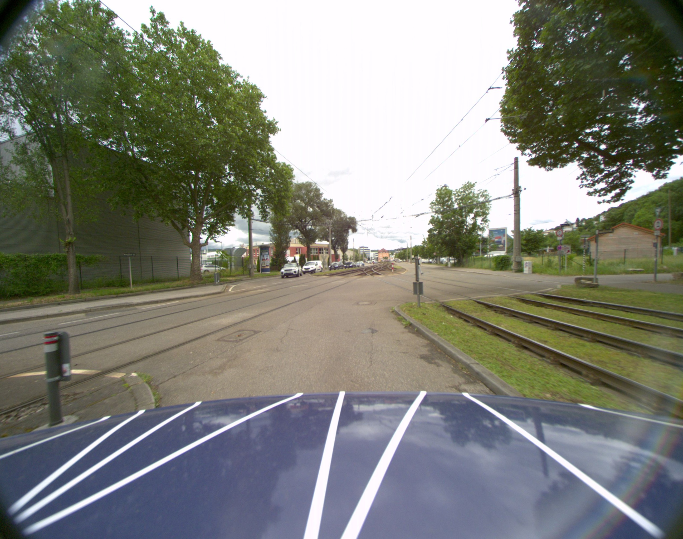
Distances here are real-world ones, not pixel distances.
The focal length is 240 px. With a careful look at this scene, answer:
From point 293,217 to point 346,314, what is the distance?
35.9m

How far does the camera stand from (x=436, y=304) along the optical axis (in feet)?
26.8

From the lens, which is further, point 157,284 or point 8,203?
point 157,284

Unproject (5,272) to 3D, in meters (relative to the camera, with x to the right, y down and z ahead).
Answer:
(-20.16, -0.02, 14.32)

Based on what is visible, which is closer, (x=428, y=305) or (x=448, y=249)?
(x=428, y=305)

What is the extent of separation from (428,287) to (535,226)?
206ft

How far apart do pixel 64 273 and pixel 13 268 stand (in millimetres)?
2142

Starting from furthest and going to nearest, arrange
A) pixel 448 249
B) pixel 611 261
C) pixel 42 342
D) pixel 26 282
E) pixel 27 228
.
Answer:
1. pixel 448 249
2. pixel 611 261
3. pixel 27 228
4. pixel 26 282
5. pixel 42 342

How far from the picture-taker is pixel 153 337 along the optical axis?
598cm

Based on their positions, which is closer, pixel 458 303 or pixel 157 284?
pixel 458 303

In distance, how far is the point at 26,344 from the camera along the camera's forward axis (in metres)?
5.61

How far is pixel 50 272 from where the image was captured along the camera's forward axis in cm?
1612

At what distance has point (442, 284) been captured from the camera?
13044mm

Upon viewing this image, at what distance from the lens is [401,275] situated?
19970mm

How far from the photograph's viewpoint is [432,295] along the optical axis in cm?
966

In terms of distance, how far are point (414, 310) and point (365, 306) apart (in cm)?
168

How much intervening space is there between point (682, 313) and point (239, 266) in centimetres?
4029

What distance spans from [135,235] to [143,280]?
16.3 ft

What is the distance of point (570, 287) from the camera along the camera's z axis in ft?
34.9

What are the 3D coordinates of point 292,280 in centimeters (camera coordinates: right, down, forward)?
(-442, 77, 2121)

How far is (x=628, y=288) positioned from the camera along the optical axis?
9948 mm

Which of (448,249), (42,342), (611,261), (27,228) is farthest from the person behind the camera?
(448,249)

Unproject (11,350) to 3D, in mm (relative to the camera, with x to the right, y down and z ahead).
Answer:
(-7204, 1712, 5216)
